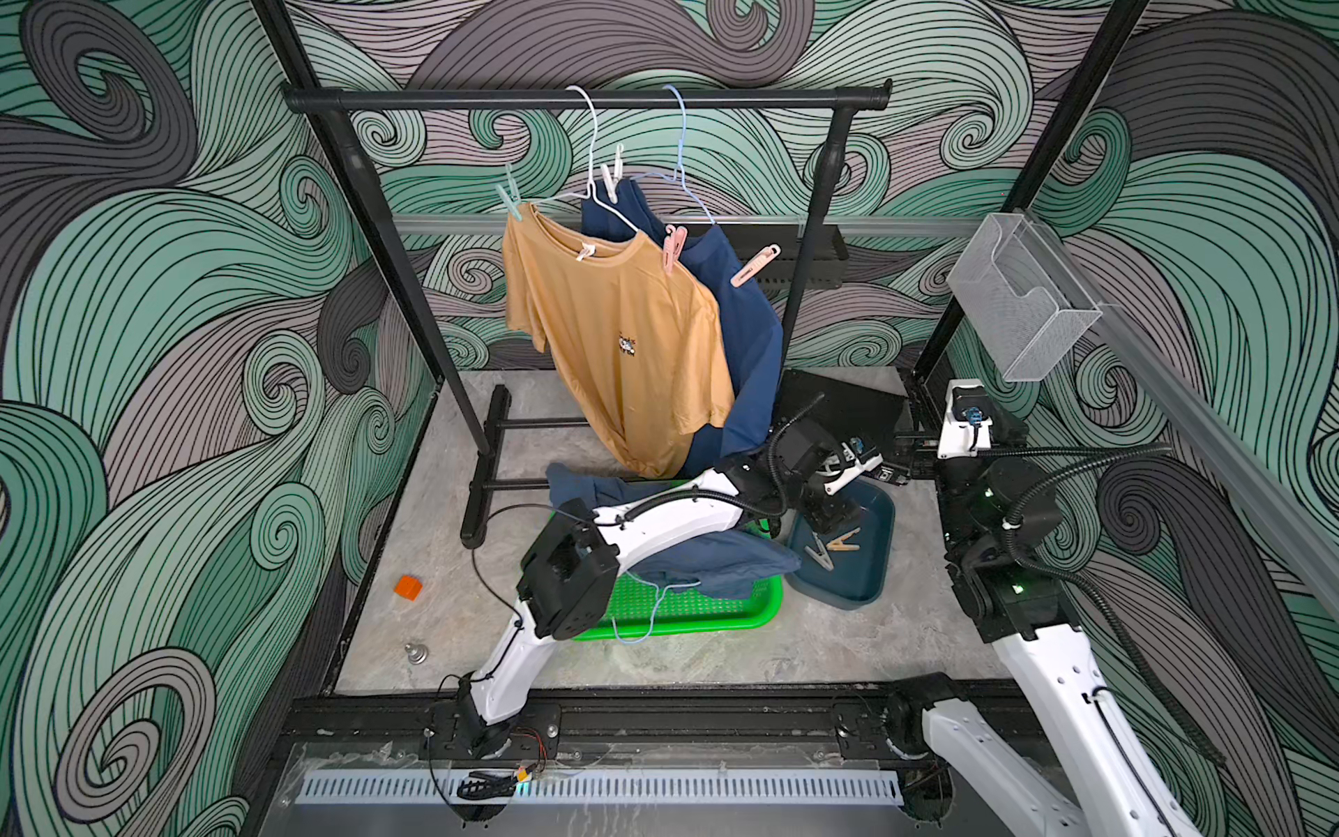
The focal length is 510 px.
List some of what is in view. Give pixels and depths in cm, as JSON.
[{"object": "white grey clothespin", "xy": [821, 554], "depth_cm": 91.8}, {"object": "pink white clothespin", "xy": [748, 270], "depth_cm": 59.7}, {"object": "black base rail", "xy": [666, 729], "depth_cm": 76.2}, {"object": "black clothes rack", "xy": [483, 485], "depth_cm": 98.8}]
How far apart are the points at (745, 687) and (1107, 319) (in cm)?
77.7
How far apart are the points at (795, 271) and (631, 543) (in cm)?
46.1
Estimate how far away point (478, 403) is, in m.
1.169
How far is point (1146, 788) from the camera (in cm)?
39.5
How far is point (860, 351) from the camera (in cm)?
124.3
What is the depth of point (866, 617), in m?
0.863
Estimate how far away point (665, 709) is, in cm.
77.9
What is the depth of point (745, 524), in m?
0.628
